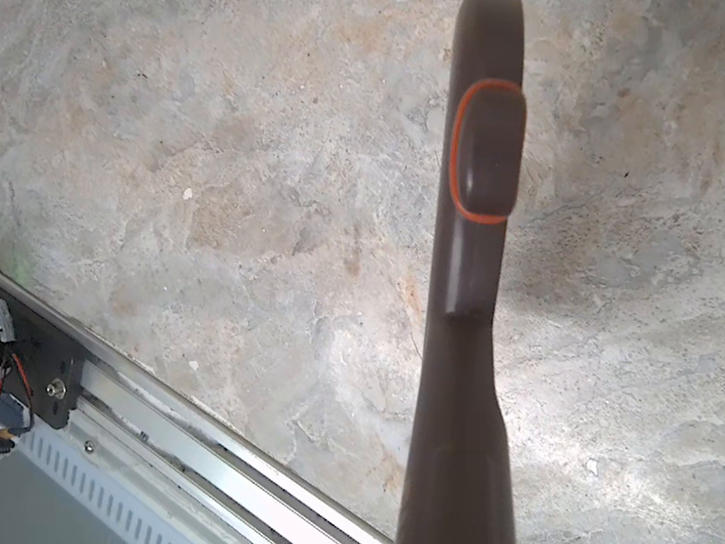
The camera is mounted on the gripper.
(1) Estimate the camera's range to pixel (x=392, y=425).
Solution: Pixel (x=392, y=425) has a depth from the camera of 35.6cm.
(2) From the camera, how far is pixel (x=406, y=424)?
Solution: Pixel (x=406, y=424) sits 35.1cm from the camera.
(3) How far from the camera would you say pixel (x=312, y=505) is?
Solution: The z-distance from the camera to pixel (x=312, y=505) is 39.1cm.
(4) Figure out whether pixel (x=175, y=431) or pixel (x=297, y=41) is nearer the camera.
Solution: Of pixel (x=297, y=41) and pixel (x=175, y=431), the lower depth value goes to pixel (x=297, y=41).
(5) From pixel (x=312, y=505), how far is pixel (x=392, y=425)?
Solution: The distance from pixel (x=312, y=505) to pixel (x=392, y=425) is 8.3cm.
